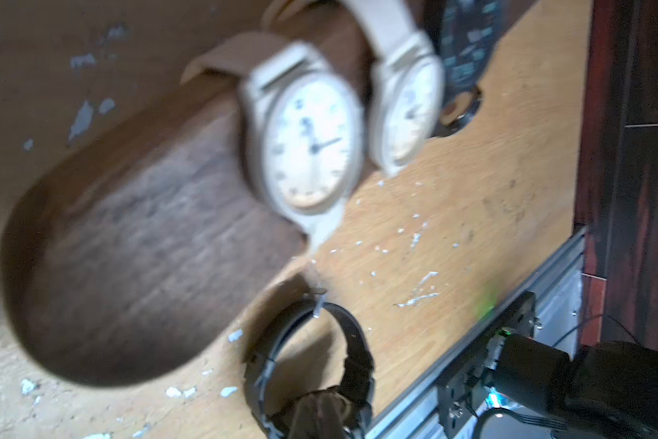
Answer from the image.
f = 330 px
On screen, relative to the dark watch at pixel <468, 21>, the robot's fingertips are lower.
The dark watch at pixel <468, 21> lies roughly 122 mm from the fingertips.
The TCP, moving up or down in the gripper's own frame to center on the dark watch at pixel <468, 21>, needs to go 95 mm up.
